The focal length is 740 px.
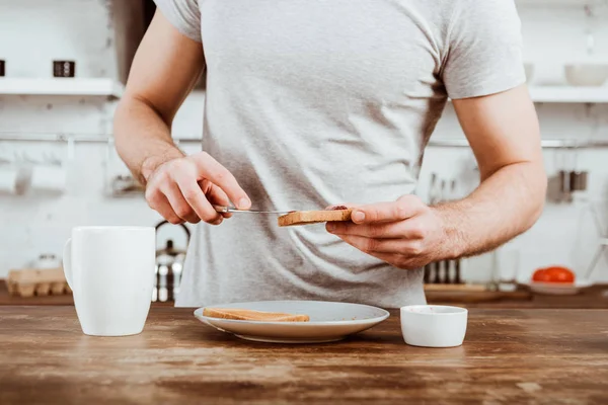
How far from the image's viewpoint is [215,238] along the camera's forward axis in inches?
52.9

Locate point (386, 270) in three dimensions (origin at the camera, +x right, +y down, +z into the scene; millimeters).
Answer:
(143, 119, 1285)

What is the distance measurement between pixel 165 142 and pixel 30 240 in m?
1.92

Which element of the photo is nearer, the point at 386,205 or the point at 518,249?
the point at 386,205

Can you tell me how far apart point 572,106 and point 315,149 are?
2153mm

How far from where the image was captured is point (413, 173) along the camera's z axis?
142 cm

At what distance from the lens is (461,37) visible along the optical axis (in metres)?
1.27

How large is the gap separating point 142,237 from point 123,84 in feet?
7.10

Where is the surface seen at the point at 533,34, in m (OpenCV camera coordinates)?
(0.96, -0.70, 3.10)

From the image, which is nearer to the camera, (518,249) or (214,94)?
(214,94)

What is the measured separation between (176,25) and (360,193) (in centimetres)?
49

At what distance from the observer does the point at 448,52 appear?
1.29 m

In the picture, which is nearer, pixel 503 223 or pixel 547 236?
pixel 503 223

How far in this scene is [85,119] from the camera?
3.05 m

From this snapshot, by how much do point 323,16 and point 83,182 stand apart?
2002 millimetres

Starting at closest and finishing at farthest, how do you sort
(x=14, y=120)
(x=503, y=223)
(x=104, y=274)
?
(x=104, y=274), (x=503, y=223), (x=14, y=120)

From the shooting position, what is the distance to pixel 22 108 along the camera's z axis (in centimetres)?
304

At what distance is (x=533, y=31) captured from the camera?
3.10 meters

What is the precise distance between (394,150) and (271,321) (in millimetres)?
583

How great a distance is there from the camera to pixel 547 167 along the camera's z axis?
10.1ft

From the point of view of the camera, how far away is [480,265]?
111 inches

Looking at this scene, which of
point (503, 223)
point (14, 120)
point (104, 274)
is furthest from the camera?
point (14, 120)

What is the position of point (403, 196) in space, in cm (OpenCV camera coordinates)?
(12, -1, 92)
